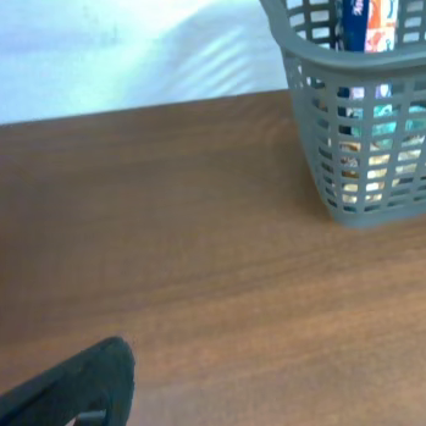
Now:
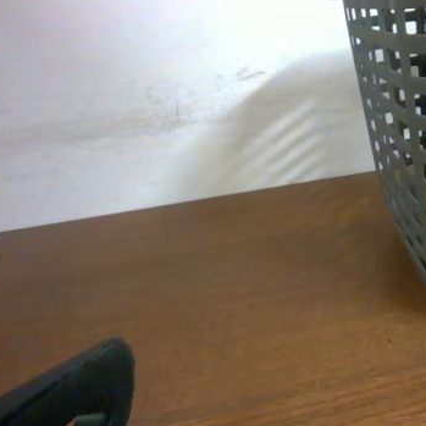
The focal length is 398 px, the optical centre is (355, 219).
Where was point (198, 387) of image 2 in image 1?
[179, 265]
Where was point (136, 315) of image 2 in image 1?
[120, 216]
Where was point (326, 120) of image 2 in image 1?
[253, 44]
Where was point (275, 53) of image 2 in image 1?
out of view
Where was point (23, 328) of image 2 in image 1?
[32, 225]
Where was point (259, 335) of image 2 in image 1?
[214, 231]
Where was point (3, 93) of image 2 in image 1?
out of view
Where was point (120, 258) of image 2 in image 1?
[87, 165]
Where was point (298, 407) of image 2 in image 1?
[244, 275]
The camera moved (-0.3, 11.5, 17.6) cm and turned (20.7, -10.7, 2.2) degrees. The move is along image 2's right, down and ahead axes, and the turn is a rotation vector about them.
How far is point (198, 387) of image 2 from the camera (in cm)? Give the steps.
In image 1: (179, 265)
Lens distortion: small
With the camera's turn undone = (179, 265) rotated by (-20.7, 10.7, -2.2) degrees = (253, 422)
Parallax in x = 253 − 198 = 55 px
Pixels from centre = 253 − 355 = -102 px
Depth = (focal length × move right − pixels from centre × move ahead) / parallax = (398 × (-0.3) − (-102) × 17.6) / 55 = (-119.4 − (-1795.2)) / 55 = 1675.8 / 55 = 30.5 cm
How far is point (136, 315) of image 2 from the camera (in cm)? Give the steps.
In image 1: (120, 216)
Lens distortion: small
With the camera's turn undone = (120, 216) rotated by (-20.7, 10.7, -2.2) degrees = (203, 368)
Parallax in x = 203 − 136 = 67 px
Pixels from centre = 203 − 355 = -152 px
Depth = (focal length × move right − pixels from centre × move ahead) / parallax = (398 × (-0.3) − (-152) × 17.6) / 67 = (-119.4 − (-2675.2)) / 67 = 2555.8 / 67 = 38.1 cm
